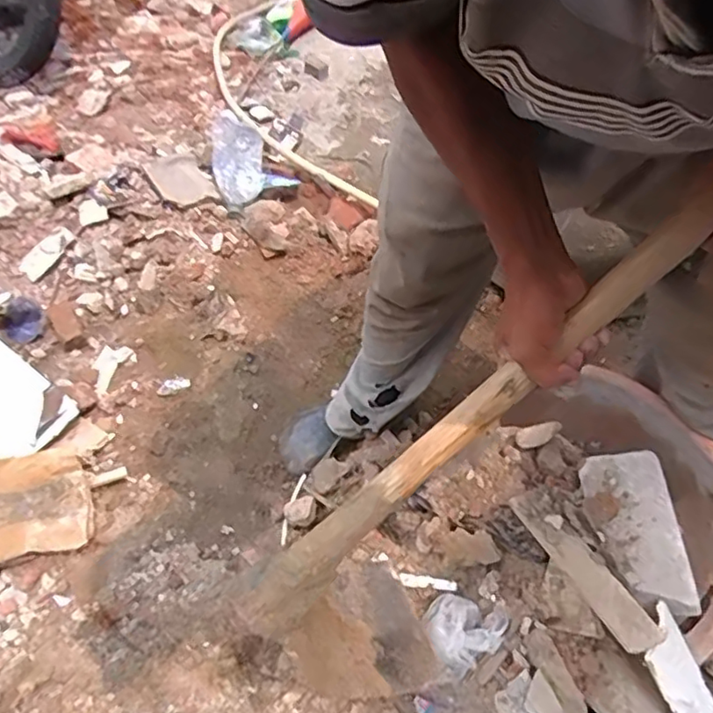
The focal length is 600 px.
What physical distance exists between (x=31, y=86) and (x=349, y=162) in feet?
2.871

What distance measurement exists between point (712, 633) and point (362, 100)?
4.359 feet

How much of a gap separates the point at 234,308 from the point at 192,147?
1.496ft

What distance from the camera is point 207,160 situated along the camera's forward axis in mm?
1313

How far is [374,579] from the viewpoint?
73.3cm

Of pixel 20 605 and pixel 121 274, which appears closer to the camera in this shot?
pixel 20 605

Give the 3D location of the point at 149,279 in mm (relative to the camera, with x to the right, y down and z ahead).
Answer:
(-420, -157, 1214)

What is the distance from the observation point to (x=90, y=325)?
3.844 feet

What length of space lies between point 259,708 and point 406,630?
24.9cm

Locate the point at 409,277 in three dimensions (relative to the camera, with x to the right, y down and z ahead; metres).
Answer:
(0.062, -0.093, 0.691)

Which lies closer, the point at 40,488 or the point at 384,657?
the point at 384,657

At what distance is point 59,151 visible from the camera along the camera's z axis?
4.396 feet

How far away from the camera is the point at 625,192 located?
0.589m

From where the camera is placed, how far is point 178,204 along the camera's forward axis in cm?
121.8

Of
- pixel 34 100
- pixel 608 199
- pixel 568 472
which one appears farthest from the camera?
pixel 34 100

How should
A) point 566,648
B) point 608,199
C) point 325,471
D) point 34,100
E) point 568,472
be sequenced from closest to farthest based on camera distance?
point 608,199 < point 566,648 < point 568,472 < point 325,471 < point 34,100

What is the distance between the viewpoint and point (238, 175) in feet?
4.235

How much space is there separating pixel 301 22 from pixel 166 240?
0.877 meters

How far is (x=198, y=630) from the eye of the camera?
0.837 meters

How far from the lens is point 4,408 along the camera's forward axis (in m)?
1.113

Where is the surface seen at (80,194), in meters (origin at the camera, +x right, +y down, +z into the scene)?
(-0.567, -0.334, 1.220)

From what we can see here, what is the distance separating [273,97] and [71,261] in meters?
0.682
